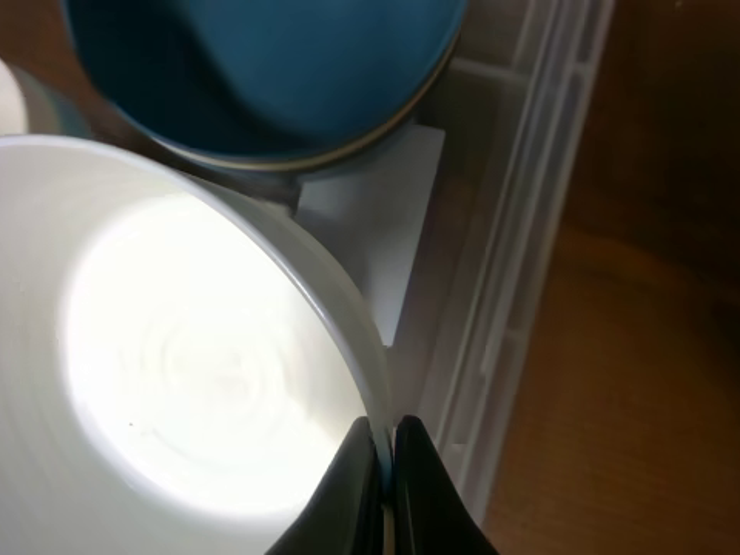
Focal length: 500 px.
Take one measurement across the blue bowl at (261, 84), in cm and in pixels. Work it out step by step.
True span ≈ 13.3 cm
Edge pixels: (94, 84), (429, 84)
Span in the image = 429 − 94 = 335 px
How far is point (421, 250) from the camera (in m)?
0.274
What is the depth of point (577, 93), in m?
0.279
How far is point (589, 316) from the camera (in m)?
0.266
